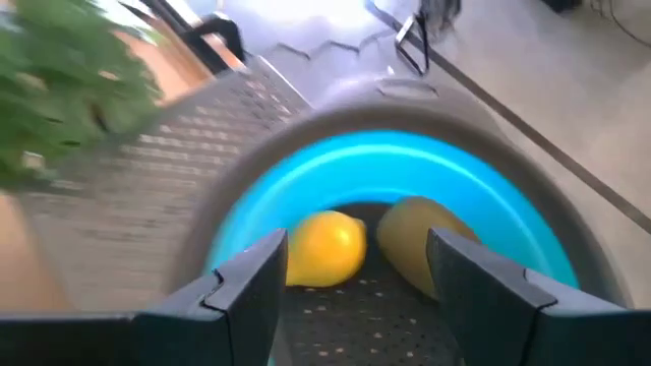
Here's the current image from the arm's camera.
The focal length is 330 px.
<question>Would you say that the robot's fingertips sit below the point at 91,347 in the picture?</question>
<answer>no</answer>
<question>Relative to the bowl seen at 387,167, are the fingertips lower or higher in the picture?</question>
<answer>lower</answer>
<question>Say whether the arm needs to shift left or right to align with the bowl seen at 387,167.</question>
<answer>right</answer>
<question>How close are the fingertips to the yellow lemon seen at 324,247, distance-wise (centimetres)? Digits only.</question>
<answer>8.1</answer>
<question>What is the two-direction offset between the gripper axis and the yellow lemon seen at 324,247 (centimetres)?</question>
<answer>left: 1.5, down: 4.4</answer>
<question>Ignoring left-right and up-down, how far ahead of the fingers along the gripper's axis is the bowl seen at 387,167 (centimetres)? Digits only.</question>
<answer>10.1</answer>
